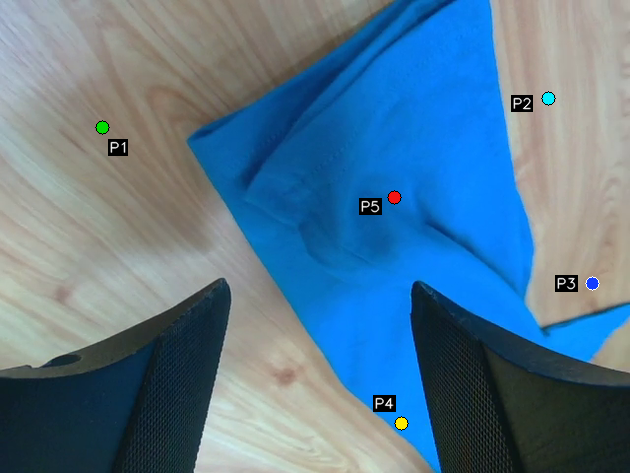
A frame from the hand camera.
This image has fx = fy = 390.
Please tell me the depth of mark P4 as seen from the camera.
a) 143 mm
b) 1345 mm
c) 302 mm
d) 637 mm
c
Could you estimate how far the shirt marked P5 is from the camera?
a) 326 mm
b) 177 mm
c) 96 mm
b
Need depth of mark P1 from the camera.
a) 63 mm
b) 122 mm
b
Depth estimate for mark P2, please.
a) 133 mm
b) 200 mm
b
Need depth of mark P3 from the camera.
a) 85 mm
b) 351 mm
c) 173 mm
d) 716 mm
b
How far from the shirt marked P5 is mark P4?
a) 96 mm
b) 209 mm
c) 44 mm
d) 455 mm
b
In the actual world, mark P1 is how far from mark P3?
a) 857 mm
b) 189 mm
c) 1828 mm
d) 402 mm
d
